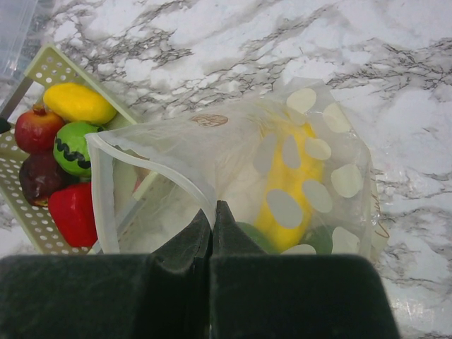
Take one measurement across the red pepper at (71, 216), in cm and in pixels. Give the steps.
True size ~ 8.2 cm
Opposite edges: (68, 186), (75, 247)
Size in the image = sqrt((75 - 68)**2 + (247 - 186)**2) = 61 px
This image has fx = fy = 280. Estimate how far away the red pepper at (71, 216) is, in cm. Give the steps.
Depth = focal length * true size / size in the image = 280 * 8.2 / 61 = 37.6 cm
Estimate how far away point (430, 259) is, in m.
0.279
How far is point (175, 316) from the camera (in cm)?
5.2
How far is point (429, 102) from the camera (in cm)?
30.2
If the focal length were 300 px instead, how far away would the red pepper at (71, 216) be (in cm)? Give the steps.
Depth = focal length * true size / size in the image = 300 * 8.2 / 61 = 40.3 cm
